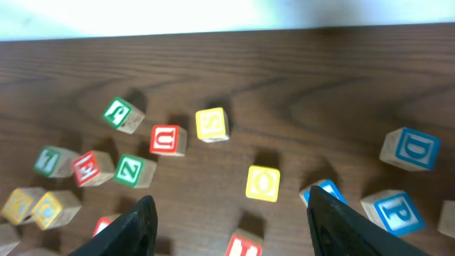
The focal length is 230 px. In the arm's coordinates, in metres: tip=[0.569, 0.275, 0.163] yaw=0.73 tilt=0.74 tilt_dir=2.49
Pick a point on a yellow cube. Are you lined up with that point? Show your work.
Yellow cube: at (263, 183)
Spot straight below the gripper: (251, 202)
Gap right in the image ≈ 0.013 m
Gap up in the image ≈ 0.018 m
Image right, in the arm's axes = (cos(yaw), sin(yaw)) = (cos(0.73), sin(0.73)) = (0.745, 0.667)
Image up, in the arm's axes = (-sin(yaw), cos(yaw)) = (-0.667, 0.745)
Move = gap right × image right + gap up × image up = 0.013 × (0.745, 0.667) + 0.018 × (-0.667, 0.745) = (-0.002, 0.022) m
Target = tip + move = (0.569, 0.275) + (-0.002, 0.022) = (0.567, 0.297) m
Length of the move = √((-0.002)² + 0.022²) = 0.022 m
Lined up (within 0.02 m)? 0.022 ≥ 0.02, so no
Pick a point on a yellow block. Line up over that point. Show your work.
Yellow block: at (46, 210)
Spot straight below the gripper: (251, 202)
Gap right in the image ≈ -0.225 m
Gap up in the image ≈ -0.010 m
Image right, in the arm's axes = (cos(yaw), sin(yaw)) = (cos(0.73), sin(0.73)) = (0.745, 0.667)
Image up, in the arm's axes = (-sin(yaw), cos(yaw)) = (-0.667, 0.745)
Move = gap right × image right + gap up × image up = -0.225 × (0.745, 0.667) + (-0.010) × (-0.667, 0.745) = (-0.161, -0.158) m
Target = tip + move = (0.569, 0.275) + (-0.161, -0.158) = (0.408, 0.117) m
Length of the move = √((-0.161)² + (-0.158)²) = 0.226 m
Lined up before the move (within 0.02 m)? 0.226 ≥ 0.02, so no
